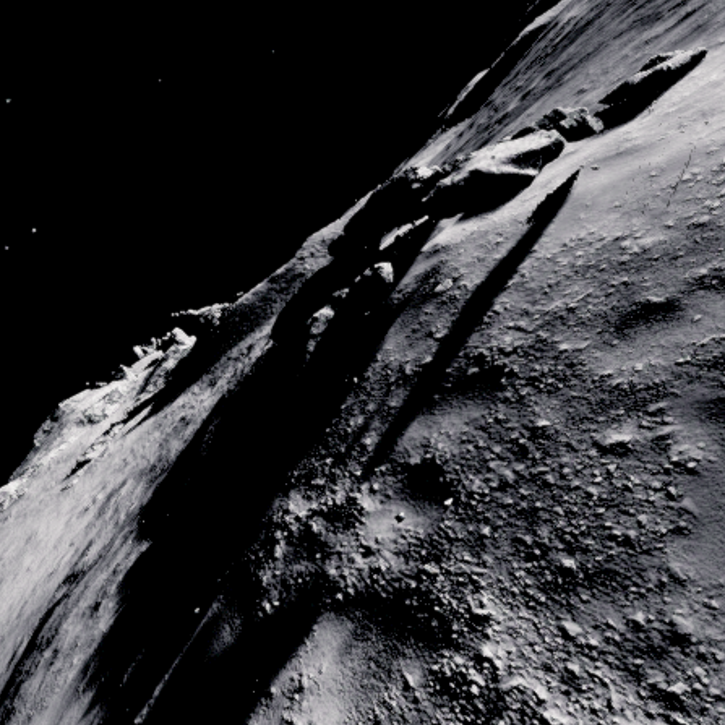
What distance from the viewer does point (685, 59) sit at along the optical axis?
6985 millimetres

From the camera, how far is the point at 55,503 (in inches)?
1292

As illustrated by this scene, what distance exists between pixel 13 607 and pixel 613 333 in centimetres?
2564

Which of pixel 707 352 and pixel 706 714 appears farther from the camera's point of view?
pixel 707 352

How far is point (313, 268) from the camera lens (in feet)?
112

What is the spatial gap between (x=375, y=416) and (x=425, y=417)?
77cm

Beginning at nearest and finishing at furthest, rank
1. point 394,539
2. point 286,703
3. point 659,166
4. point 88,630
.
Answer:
point 286,703, point 394,539, point 659,166, point 88,630

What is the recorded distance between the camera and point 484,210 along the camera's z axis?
755 centimetres

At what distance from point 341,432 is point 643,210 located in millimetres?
3469

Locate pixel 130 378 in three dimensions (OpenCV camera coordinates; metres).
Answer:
(-28.09, 2.13, 61.17)

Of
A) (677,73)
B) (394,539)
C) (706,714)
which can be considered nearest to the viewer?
(706,714)

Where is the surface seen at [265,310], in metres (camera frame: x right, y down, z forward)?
(-6.74, -3.41, 35.76)

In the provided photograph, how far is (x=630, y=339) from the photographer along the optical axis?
3807mm

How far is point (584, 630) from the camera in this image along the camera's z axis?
8.67 feet

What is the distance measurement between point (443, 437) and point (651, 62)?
6.23 metres

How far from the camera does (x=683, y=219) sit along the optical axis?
428 cm

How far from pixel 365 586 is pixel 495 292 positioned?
10.5 ft

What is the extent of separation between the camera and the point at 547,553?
308 cm

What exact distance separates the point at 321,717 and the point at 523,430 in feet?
7.83

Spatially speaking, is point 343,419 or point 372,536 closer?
point 372,536

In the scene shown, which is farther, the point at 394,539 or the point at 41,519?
the point at 41,519

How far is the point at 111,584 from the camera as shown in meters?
9.08

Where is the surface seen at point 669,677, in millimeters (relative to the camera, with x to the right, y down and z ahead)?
(1369, 1415, 2284)
